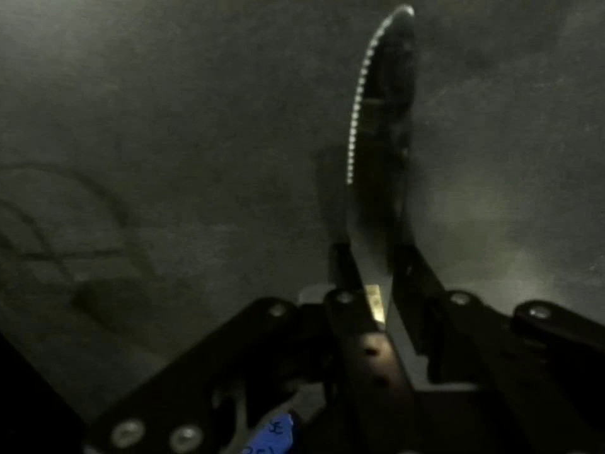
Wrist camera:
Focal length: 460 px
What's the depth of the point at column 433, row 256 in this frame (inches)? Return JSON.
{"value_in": 6.8}

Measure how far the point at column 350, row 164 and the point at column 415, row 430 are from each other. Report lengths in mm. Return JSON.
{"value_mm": 88}

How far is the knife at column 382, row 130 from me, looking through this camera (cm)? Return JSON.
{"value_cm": 13.5}

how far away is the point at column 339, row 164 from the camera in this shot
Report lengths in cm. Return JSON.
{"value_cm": 14.4}

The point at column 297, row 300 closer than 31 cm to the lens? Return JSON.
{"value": true}

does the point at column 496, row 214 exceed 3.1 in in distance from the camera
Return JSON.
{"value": true}

